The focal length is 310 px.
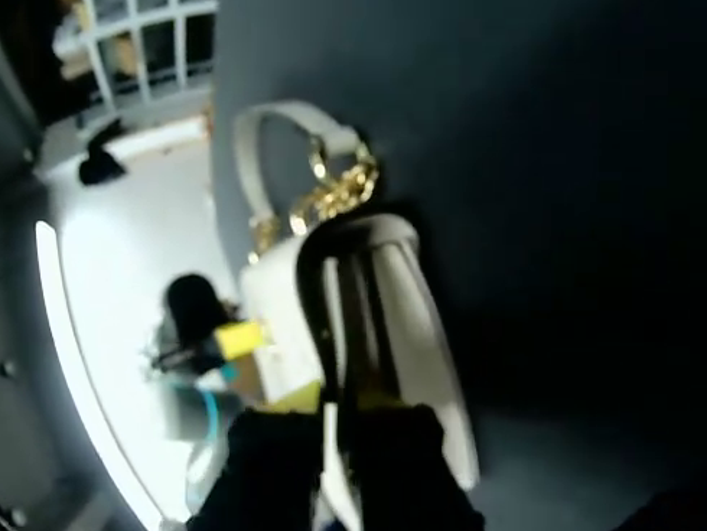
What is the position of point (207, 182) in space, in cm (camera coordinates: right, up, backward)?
(-142.5, 81.5, -269.1)

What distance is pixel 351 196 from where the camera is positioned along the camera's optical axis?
112 millimetres

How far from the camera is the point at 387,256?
0.107 m

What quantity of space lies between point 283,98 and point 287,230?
106 millimetres

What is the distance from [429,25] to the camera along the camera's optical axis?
67 millimetres

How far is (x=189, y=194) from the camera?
258.7 cm

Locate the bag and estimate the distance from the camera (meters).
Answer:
[416, 306], 0.104 meters

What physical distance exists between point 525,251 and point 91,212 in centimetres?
328.9

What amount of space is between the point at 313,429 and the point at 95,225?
319.0cm

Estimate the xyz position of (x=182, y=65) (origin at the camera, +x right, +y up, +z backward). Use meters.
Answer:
(-1.718, 2.061, -2.298)

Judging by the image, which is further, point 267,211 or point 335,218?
point 267,211

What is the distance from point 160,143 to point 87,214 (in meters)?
1.061

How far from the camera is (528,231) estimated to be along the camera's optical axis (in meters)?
0.069

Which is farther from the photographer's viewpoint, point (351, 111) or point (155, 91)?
point (155, 91)

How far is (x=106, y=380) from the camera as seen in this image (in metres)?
1.998

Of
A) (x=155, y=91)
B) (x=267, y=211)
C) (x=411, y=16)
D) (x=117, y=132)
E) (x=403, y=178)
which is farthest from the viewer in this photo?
(x=155, y=91)

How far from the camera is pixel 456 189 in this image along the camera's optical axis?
86 millimetres

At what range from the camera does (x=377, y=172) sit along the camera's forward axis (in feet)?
0.378
